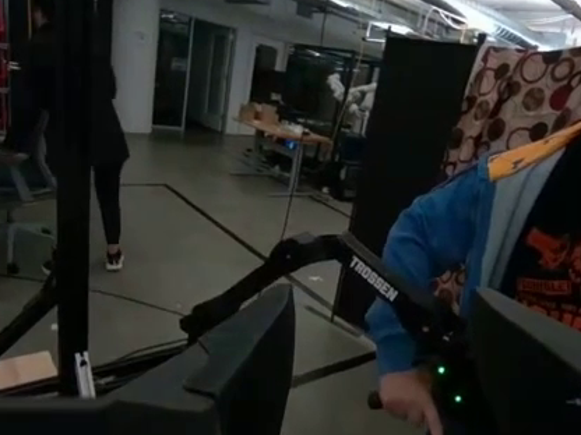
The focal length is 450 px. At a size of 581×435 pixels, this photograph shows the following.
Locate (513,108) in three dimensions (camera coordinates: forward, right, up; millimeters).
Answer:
(1933, 1001, 494)

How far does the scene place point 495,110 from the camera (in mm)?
1999

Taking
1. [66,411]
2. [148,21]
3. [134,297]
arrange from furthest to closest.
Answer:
[148,21]
[134,297]
[66,411]

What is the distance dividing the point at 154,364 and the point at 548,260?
0.76 metres

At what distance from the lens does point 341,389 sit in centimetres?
234.4

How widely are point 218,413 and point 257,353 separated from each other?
0.054ft

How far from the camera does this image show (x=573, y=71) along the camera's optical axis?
172.5 centimetres

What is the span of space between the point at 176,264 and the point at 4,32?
2274 millimetres

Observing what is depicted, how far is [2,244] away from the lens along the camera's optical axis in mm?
3297

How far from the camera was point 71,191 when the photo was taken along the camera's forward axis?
2.298ft

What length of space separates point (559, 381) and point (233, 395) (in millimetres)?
49

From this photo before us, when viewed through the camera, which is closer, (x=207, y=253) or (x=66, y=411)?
(x=66, y=411)

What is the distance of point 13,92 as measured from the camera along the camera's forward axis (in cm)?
392.8

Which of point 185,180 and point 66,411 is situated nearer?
point 66,411

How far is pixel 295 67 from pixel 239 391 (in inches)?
256.70

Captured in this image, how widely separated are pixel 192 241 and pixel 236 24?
13.067 feet

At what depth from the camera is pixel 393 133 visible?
240.6 centimetres

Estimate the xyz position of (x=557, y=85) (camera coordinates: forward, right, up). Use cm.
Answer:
(177.6, 111.8, 55.4)

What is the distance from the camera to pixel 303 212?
16.953ft

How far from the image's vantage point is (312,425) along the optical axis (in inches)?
81.45

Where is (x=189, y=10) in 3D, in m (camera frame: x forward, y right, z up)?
(6.652, -1.401, 2.924)

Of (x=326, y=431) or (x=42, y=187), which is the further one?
(x=42, y=187)

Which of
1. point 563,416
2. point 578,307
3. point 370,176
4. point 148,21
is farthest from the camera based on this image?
point 148,21
